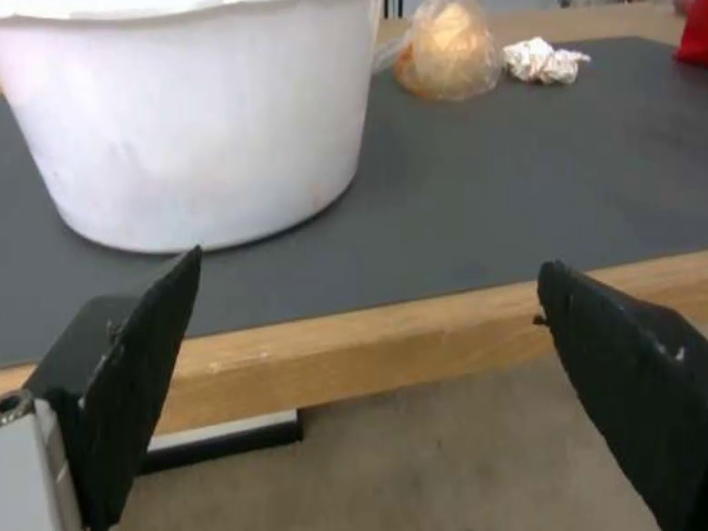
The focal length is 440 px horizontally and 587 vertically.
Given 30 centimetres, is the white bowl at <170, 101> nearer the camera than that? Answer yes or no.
Yes
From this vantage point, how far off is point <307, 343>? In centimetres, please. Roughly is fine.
18 centimetres
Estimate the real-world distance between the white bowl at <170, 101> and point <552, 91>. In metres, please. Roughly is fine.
0.37 metres
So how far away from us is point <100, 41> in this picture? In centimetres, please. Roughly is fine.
16 centimetres
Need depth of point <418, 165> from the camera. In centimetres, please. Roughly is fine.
30 centimetres
